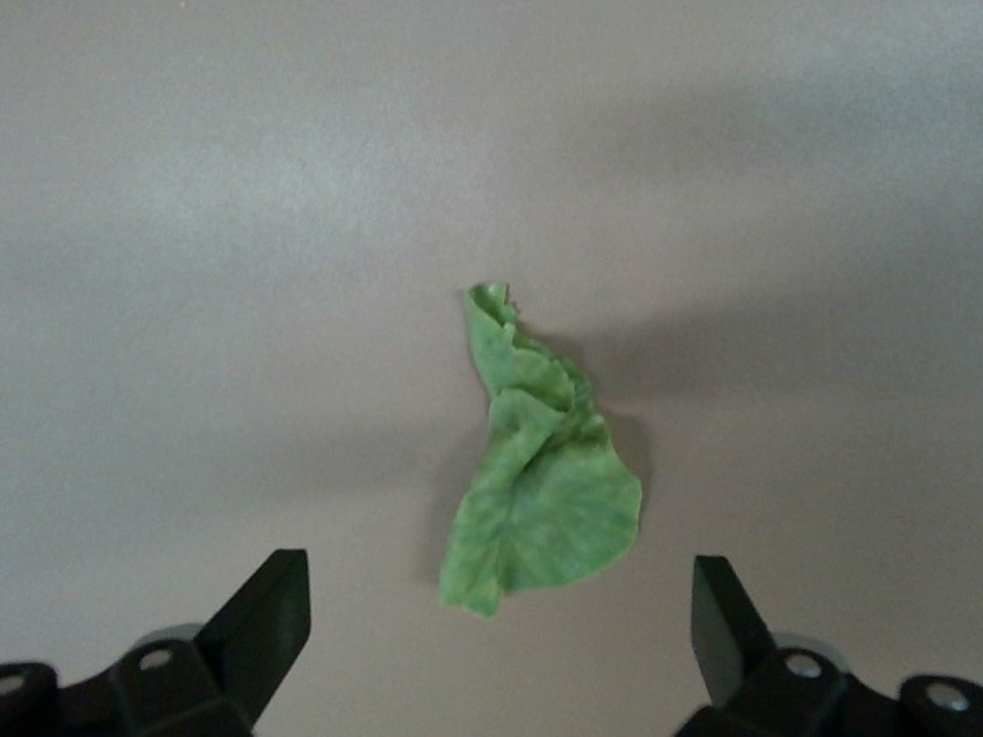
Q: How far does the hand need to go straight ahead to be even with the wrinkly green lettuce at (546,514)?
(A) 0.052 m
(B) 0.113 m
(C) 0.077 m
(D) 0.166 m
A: B
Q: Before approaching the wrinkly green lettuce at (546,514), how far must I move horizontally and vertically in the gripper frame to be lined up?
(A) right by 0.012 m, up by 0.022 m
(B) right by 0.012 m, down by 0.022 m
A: B
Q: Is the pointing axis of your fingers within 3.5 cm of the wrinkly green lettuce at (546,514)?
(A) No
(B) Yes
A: B
